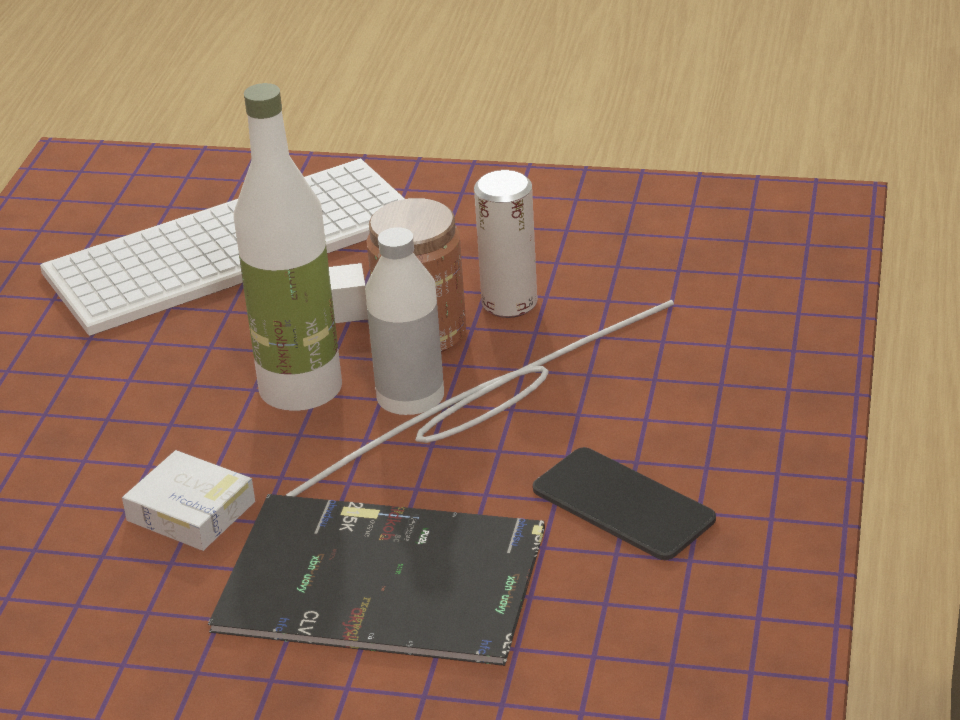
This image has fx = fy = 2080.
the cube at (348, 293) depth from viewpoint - 1.95 m
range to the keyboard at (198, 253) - 2.05 m
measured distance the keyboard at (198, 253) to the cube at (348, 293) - 0.19 m
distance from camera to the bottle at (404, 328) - 1.79 m
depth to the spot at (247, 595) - 1.64 m
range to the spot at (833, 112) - 3.66 m
